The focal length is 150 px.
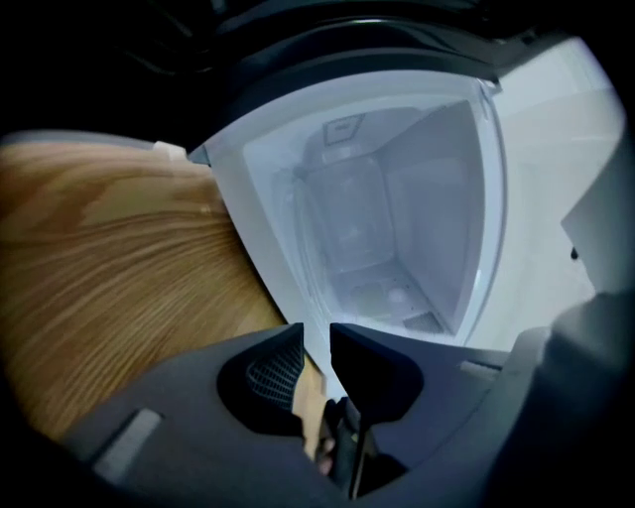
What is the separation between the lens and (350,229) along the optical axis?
354 mm

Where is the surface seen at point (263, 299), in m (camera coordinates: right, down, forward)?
(-0.054, 0.047, 0.139)

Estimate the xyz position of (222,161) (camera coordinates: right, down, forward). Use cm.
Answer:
(-6.6, -6.3, 8.5)

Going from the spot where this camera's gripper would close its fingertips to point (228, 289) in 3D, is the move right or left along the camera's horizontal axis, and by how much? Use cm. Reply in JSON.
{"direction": "left", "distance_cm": 7.6}

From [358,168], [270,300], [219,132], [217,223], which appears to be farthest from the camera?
[358,168]

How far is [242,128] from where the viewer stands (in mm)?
75

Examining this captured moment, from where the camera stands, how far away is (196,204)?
0.294 feet

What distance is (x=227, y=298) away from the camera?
99 mm

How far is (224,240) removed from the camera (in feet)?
0.364

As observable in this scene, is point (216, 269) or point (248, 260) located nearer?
point (216, 269)

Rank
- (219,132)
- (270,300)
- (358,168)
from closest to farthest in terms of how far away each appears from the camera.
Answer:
1. (219,132)
2. (270,300)
3. (358,168)

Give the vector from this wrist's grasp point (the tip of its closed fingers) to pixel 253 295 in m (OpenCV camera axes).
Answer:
(-0.067, -0.013, 0.018)

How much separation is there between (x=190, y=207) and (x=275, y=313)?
12.4cm

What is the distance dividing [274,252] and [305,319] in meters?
0.080

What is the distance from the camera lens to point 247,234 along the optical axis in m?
0.106

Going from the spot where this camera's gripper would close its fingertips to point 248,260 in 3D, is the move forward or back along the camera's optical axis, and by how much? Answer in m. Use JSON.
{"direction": "forward", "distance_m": 0.024}

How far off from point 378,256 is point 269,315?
0.314m

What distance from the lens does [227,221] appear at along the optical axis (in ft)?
0.389

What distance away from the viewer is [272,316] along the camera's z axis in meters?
0.143

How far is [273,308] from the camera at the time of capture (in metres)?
0.149

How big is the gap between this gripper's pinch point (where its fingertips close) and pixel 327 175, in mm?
300

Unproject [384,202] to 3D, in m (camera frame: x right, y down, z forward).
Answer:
(0.158, -0.116, 0.329)

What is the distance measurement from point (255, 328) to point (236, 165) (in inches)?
5.07

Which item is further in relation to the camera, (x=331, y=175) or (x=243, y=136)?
(x=331, y=175)

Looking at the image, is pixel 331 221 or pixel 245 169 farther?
pixel 331 221

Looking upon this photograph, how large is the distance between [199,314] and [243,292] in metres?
0.044

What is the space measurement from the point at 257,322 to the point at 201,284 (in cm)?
6.1
